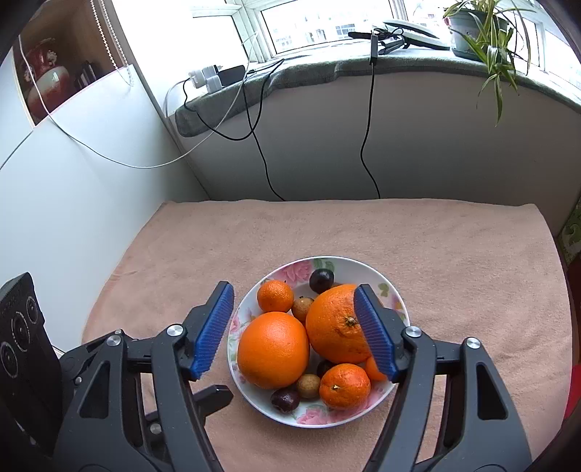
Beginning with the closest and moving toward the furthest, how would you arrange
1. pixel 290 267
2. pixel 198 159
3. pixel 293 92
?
1. pixel 290 267
2. pixel 293 92
3. pixel 198 159

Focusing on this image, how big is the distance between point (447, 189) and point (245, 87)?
47.3 centimetres

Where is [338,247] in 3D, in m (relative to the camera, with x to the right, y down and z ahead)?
(0.061, 0.024, 0.288)

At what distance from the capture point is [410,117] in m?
0.319

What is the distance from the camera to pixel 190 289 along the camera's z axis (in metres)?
0.315

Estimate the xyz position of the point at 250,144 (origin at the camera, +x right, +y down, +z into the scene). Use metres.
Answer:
(-0.092, -0.191, 0.473)

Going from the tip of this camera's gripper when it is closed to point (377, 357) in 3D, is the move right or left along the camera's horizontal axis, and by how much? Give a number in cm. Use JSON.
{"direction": "right", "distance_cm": 3.3}

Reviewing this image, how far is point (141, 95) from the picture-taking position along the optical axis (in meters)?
0.411

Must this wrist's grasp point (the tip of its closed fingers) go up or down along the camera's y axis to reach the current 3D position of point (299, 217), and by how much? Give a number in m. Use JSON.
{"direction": "up", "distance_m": 0.055}

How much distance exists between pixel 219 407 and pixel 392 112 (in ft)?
1.453

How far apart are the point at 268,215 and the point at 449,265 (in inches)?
11.20

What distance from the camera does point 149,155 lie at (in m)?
0.478

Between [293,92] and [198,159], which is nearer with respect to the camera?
[293,92]

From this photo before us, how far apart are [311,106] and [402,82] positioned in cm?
17.5

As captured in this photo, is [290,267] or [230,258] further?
[230,258]

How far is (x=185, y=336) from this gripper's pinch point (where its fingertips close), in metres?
0.072

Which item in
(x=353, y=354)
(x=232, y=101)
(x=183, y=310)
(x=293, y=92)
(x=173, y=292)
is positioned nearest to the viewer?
(x=353, y=354)

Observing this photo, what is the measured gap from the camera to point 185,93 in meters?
0.492

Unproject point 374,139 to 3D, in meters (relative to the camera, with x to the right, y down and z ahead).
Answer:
(0.155, -0.169, 0.376)

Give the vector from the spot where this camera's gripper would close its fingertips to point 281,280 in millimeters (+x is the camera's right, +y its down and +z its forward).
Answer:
(-12, 21, 122)

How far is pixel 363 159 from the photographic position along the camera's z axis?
0.415 m

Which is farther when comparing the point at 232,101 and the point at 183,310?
the point at 232,101

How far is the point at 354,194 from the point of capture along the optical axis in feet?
1.591

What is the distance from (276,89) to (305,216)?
24.9 cm

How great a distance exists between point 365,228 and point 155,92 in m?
0.615

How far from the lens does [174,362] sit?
5.6 cm

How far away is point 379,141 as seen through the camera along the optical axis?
0.375 m
